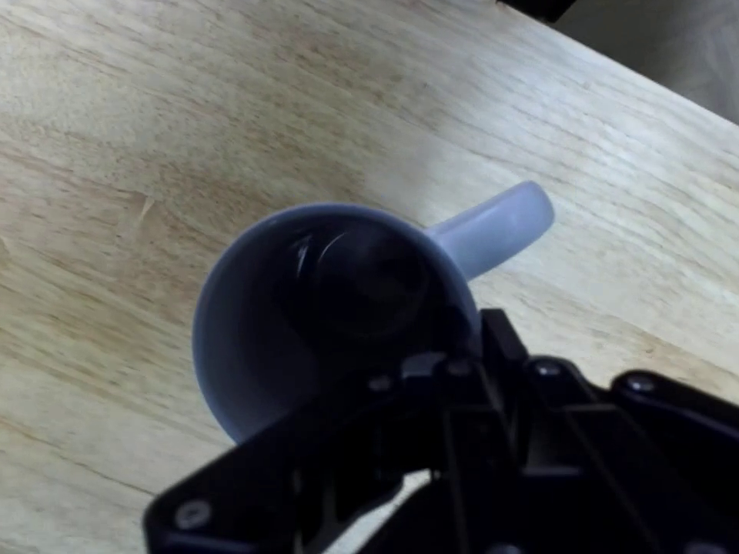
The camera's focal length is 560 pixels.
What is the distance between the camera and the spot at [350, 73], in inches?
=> Roughly 12.6 in
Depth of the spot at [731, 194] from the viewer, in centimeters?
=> Roughly 34.3 cm
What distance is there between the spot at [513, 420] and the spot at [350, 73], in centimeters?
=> Roughly 24.4 cm
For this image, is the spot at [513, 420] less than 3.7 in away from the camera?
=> No
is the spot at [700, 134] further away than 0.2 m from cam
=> Yes
